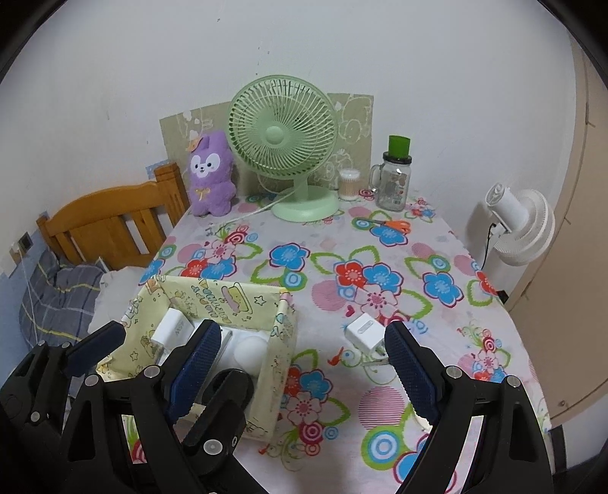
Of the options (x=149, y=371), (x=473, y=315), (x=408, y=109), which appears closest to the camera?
(x=149, y=371)

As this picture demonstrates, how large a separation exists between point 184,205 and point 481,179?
1.00 metres

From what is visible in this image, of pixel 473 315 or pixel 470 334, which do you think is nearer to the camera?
pixel 470 334

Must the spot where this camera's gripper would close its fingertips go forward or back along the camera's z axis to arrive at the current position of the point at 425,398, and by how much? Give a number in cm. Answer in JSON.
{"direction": "back", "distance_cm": 6.6}

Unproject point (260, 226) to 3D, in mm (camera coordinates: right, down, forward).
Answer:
(-94, -78, 527)

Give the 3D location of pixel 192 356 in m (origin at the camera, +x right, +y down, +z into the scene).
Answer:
(-0.044, 0.038, 0.080)

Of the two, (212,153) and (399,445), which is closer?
(399,445)

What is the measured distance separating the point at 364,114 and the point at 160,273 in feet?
2.05

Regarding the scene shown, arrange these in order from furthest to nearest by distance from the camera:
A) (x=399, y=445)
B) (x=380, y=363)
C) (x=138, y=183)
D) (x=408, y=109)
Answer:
(x=138, y=183)
(x=408, y=109)
(x=380, y=363)
(x=399, y=445)

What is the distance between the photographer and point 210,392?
0.23 m

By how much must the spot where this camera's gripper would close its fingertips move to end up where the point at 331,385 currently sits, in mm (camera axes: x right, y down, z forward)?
(35, 115, 124)

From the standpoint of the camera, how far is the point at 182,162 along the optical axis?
583 millimetres

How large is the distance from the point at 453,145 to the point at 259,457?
854 millimetres

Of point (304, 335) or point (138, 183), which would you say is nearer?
point (304, 335)

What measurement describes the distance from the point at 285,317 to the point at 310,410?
119 millimetres

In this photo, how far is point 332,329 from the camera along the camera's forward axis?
31.5 cm

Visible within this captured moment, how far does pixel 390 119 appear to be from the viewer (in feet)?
1.72

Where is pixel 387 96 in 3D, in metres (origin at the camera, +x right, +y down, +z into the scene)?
(0.228, -0.434, 0.479)

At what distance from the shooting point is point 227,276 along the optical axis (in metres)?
0.41

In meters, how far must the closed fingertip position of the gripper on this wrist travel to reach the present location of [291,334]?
0.14

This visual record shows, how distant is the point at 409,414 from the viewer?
21.1 cm

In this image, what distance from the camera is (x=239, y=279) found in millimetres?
400

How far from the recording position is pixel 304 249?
456 millimetres

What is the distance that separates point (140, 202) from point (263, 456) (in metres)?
0.76

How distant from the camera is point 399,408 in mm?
219

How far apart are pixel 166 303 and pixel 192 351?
0.26m

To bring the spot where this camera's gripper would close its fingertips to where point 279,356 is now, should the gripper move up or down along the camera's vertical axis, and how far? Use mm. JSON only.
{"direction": "down", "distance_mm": 54}
